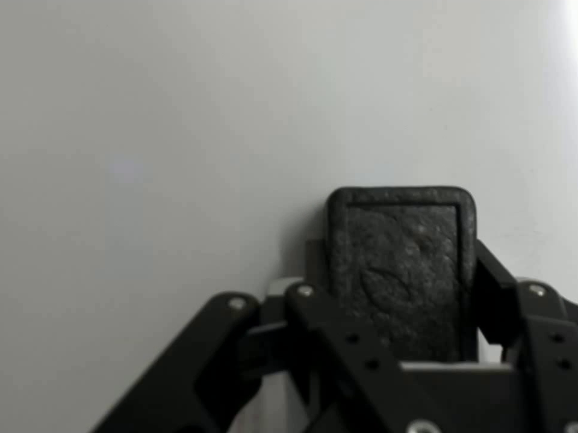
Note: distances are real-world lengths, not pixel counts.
Measured point to point, point (148, 229) and point (11, 136) are 7.7 cm apart.
The range from the camera to point (453, 382) is 9.0 cm.
Point (433, 252) is at a depth of 14.3 cm.
